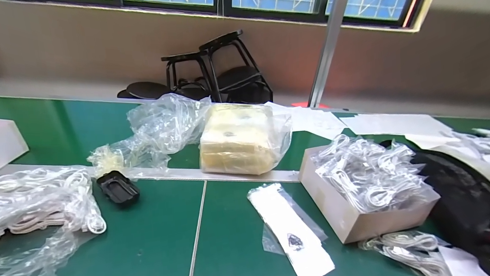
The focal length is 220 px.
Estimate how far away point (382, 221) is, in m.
0.42
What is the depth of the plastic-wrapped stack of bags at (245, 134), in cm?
64.3
